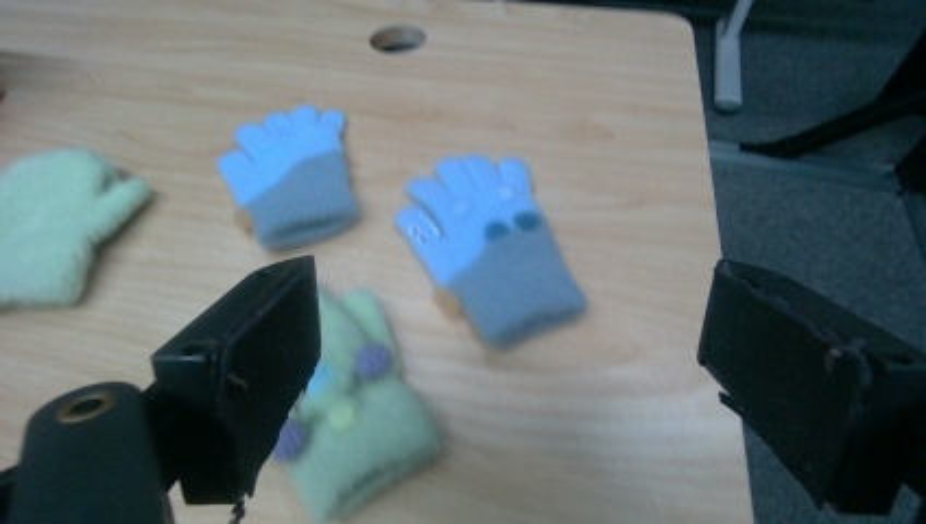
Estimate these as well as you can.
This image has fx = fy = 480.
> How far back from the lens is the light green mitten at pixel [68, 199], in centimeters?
27.3 cm.
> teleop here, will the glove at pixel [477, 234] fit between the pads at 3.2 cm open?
No.
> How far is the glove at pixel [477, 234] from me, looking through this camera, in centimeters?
26.0 cm.
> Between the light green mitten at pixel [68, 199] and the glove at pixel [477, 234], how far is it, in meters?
0.238 m.
